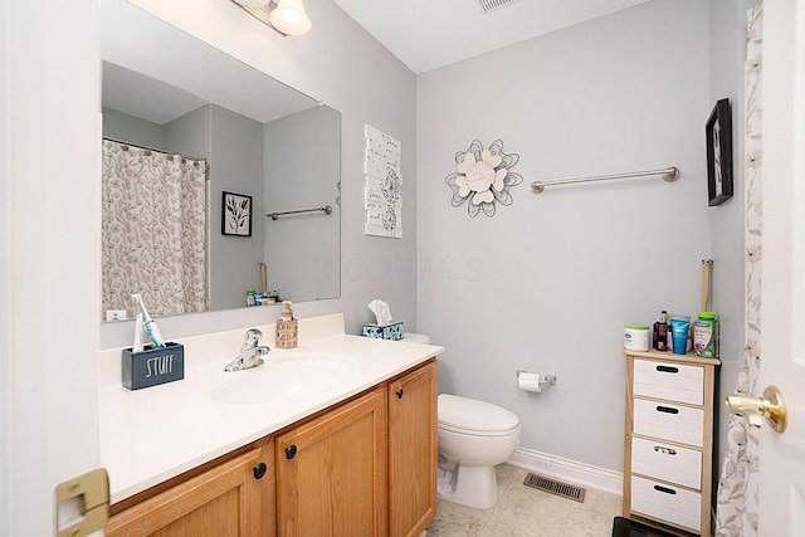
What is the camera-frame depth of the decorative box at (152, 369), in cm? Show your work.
Opposite edges: (121, 371), (184, 360)
True size across the line of sight ≈ 18.7 cm
Size in the image = √((184 - 121)² + (371 - 360)²) = 64 px
Focal length ≈ 360 px
Distance from the camera = focal length · true size / size in the image = 360 · 18.7 / 64 = 105.2 cm
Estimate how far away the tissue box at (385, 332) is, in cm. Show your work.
Opposite edges: (362, 331), (404, 331)
True size across the line of sight ≈ 22.9 cm
Size in the image = 404 - 362 = 42 px
Distance from the camera = focal length · true size / size in the image = 360 · 22.9 / 42 = 196.3 cm
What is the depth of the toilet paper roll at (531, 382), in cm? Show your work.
Opposite edges: (517, 380), (542, 380)
True size across the line of sight ≈ 14.6 cm
Size in the image = 542 - 517 = 25 px
Distance from the camera = focal length · true size / size in the image = 360 · 14.6 / 25 = 210.2 cm
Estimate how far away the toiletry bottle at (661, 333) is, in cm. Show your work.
Opposite edges: (662, 310), (659, 351)
True size across the line of sight ≈ 19.7 cm
Size in the image = √((662 - 659)² + (351 - 310)²) = 41 px
Distance from the camera = focal length · true size / size in the image = 360 · 19.7 / 41 = 173.0 cm
